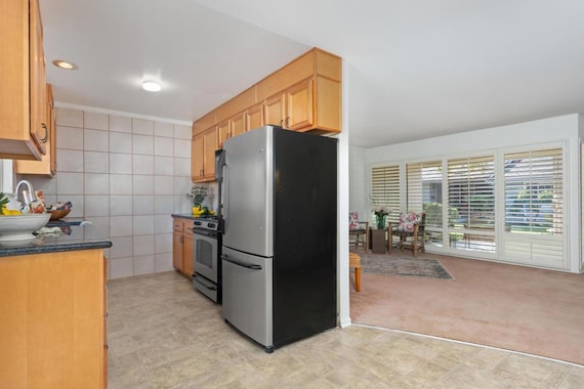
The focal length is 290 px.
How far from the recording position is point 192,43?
91.2 inches

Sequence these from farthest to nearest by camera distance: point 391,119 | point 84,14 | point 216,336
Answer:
point 391,119
point 216,336
point 84,14

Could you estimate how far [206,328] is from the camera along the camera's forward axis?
2.54 metres

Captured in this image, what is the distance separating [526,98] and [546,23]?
1.94m

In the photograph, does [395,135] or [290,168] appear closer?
[290,168]

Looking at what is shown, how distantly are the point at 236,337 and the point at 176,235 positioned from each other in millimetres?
2382

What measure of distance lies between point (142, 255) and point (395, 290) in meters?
3.51

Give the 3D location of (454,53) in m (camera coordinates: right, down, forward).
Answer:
(1.40, -1.22, 2.65)

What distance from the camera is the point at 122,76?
2871 millimetres

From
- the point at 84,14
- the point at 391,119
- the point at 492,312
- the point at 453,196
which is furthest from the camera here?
the point at 453,196

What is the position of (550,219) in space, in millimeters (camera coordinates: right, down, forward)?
(3896, 385, 4643)

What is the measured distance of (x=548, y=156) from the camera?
4686 millimetres

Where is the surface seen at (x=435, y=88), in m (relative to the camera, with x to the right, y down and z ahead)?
(1.63, -1.20, 3.46)

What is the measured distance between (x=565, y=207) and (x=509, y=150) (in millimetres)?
1126

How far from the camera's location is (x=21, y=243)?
1.41 meters

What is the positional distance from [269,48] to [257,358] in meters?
2.39

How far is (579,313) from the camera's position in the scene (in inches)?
117

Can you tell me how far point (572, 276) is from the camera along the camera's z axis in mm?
4294

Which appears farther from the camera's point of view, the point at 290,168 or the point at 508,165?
the point at 508,165

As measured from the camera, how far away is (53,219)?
3.05 metres

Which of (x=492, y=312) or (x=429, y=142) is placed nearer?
(x=492, y=312)

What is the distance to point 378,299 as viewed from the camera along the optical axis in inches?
128

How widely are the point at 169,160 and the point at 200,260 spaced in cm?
188
